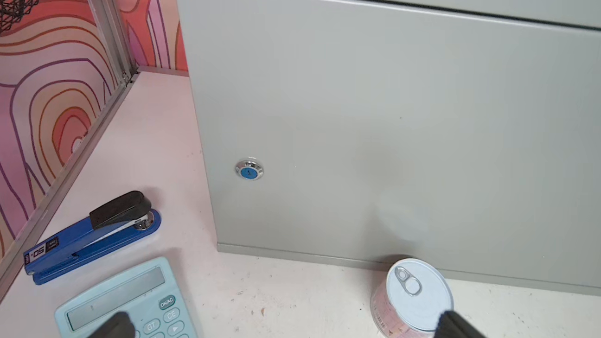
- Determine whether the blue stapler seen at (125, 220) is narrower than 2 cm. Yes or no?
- No.
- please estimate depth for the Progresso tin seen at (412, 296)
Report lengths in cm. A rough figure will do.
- 34 cm.
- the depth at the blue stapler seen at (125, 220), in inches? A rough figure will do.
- 15 in.
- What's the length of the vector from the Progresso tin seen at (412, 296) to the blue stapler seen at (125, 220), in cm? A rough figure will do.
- 35 cm.
